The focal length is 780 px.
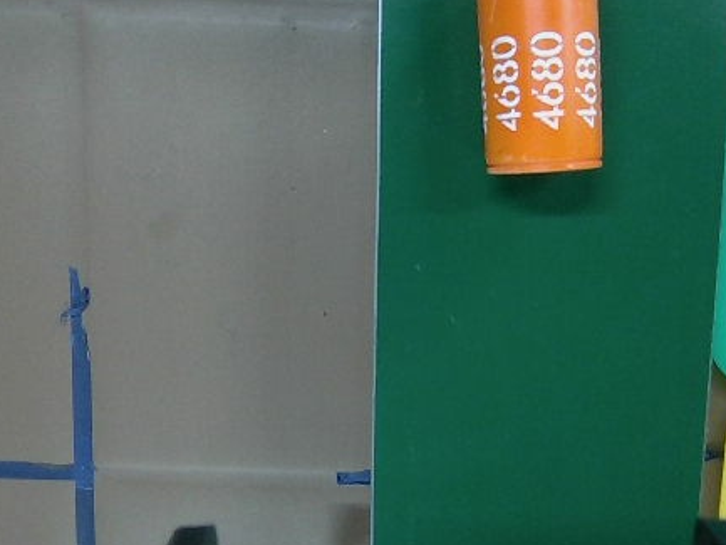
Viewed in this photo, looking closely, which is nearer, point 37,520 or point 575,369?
point 575,369

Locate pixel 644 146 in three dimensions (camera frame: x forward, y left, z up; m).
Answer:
(0.323, -0.119, 0.053)

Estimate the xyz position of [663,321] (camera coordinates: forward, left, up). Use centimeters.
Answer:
(33.5, -13.1, -2.1)

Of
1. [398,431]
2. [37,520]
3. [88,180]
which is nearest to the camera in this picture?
[398,431]

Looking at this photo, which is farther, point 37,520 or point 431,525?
point 37,520

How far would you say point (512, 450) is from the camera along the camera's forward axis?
1.138ft

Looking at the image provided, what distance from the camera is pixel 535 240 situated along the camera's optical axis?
0.331 meters

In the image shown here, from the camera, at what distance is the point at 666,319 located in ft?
1.099

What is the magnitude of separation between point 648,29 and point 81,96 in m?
0.275

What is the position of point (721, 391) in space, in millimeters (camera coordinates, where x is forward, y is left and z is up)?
(408, -190, -63)

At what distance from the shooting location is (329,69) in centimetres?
39.5

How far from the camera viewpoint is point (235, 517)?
435mm

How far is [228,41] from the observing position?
39.5cm

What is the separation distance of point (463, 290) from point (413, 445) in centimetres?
7.3

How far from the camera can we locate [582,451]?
0.346 meters

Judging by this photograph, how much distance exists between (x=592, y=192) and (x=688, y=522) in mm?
157

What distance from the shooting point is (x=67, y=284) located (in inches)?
16.45

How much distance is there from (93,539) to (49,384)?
0.296 ft

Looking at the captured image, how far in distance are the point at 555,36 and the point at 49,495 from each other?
0.355 m

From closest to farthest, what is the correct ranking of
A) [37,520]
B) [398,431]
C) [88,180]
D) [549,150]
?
[549,150], [398,431], [88,180], [37,520]

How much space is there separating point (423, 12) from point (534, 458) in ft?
0.653

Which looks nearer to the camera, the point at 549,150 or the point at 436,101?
the point at 549,150

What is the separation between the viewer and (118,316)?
0.419 metres
